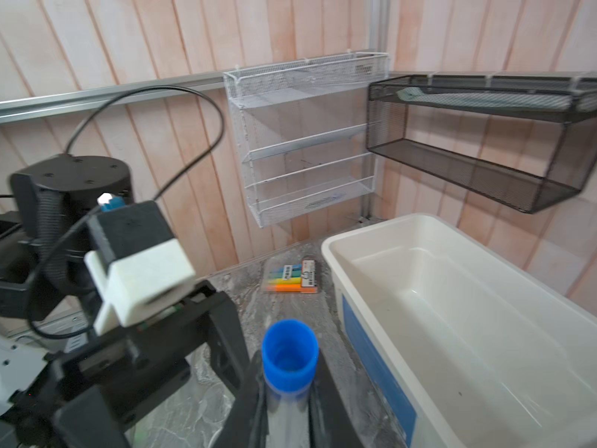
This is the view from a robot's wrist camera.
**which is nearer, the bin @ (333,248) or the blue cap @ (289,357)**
blue cap

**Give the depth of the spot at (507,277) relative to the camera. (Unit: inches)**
15

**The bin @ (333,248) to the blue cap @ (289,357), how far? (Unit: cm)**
38

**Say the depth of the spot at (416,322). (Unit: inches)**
20

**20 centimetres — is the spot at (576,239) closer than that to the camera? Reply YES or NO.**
NO.

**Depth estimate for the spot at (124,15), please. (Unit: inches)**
17

